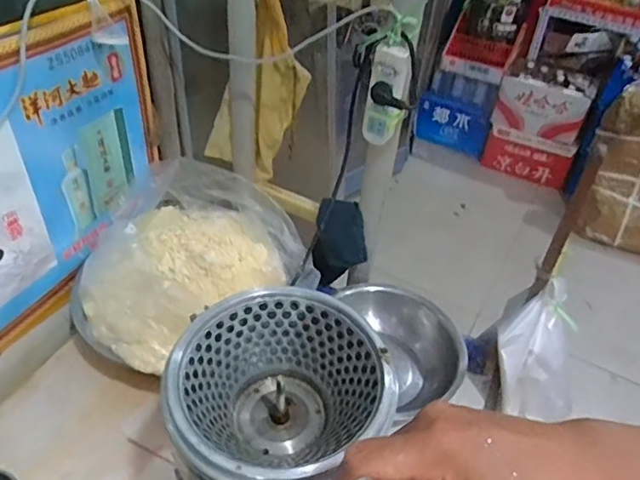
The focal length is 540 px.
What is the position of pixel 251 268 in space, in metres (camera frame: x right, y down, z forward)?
(-0.130, 0.054, 1.023)

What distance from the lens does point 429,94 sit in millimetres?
2597

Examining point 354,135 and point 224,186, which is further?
point 224,186

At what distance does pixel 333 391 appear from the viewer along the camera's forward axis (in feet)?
2.054

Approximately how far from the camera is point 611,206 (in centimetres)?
220.3

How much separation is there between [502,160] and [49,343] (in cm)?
216.3

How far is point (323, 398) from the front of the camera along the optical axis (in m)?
0.636

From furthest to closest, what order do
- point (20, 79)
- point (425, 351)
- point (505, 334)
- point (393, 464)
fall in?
1. point (425, 351)
2. point (505, 334)
3. point (20, 79)
4. point (393, 464)

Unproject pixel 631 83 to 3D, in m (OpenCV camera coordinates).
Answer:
(1.208, -0.605, 2.092)

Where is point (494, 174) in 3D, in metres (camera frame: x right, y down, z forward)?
(0.859, -0.324, 2.652)

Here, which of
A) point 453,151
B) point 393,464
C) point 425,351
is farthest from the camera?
point 453,151

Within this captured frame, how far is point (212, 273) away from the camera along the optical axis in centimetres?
98.0

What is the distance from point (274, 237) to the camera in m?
1.076

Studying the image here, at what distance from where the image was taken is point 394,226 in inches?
84.78

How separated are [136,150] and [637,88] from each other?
191.1 centimetres

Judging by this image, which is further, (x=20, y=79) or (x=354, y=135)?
(x=354, y=135)

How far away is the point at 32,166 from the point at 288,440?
636mm

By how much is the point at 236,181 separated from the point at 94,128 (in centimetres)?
28.5

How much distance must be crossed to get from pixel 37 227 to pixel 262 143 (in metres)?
0.468

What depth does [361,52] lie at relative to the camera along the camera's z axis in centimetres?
89.9

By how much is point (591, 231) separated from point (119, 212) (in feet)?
6.299

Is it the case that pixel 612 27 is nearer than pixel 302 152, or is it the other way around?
pixel 302 152

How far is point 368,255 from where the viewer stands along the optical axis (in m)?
1.155
